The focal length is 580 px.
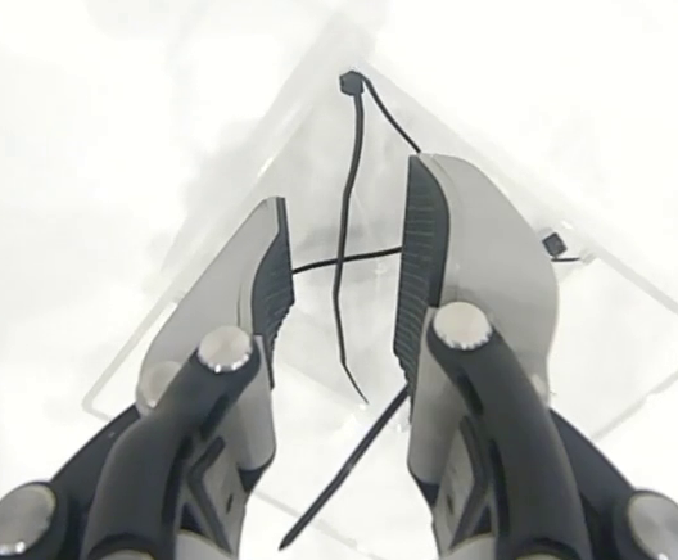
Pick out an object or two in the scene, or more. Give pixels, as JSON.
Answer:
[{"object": "black zip tie", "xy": [352, 84]}]

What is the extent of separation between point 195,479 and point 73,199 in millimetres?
97

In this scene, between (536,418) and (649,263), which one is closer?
(536,418)

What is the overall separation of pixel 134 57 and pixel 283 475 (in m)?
0.139

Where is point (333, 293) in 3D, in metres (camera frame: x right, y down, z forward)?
(-0.002, 0.002, 0.158)

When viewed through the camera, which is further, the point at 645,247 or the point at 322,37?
the point at 645,247

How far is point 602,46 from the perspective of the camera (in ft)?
0.400

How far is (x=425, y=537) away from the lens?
215mm

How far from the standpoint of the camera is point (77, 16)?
12.1 cm

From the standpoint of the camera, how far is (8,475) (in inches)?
8.01

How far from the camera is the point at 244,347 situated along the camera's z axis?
0.292ft

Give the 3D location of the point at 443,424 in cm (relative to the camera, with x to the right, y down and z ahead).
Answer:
(1.5, 2.0, 8.8)

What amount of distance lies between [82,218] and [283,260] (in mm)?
66

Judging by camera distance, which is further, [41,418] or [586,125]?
[41,418]

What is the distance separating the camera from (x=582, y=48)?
12.2 cm

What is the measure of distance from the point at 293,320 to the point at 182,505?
0.093m

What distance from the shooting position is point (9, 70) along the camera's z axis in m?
0.128

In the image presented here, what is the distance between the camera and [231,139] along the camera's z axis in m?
0.136
